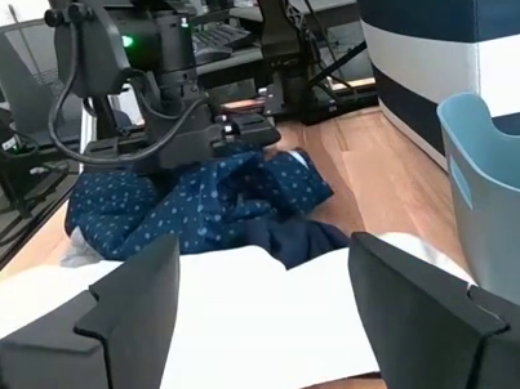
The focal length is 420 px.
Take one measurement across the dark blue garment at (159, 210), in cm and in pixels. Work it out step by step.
Real size ≈ 26.2 cm
Endpoints: (66, 223), (328, 187)
Size in pixels = √((328 − 66)² + (223 − 187)²) = 264 px
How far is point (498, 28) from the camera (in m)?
0.310
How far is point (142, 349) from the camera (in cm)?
7.3
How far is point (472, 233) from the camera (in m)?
0.269
